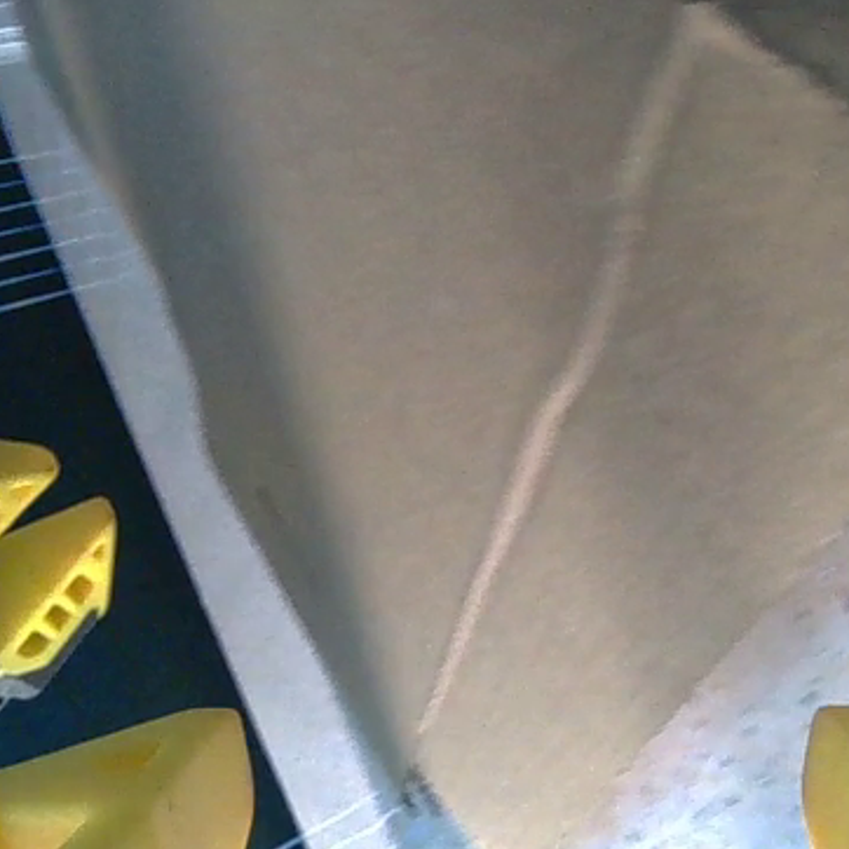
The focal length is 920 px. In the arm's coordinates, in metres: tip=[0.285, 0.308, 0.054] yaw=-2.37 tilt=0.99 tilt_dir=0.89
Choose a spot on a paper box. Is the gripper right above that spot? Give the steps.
Paper box: pixel (697, 456)
Where the gripper would land: (816, 592)
Error right in the picture ≈ -0.021 m
Error up in the picture ≈ 0.009 m
Picture right, in the arm's axes = (cos(yaw), sin(yaw)) = (cos(-2.37), sin(-2.37)) = (-0.717, -0.697)
Picture up, in the arm's axes = (-sin(yaw), cos(yaw)) = (0.697, -0.717)
Move = error right * picture right + error up * picture up = -0.021 * (-0.717, -0.697) + 0.009 * (0.697, -0.717) = (0.021, 0.008) m
Target = tip + move = (0.285, 0.308) + (0.021, 0.008) = (0.306, 0.316) m
Length of the move = sqrt(0.021^2 + 0.008^2) = 0.022 m
Lined up (within 0.02 m)? 0.022 >= 0.02, so no
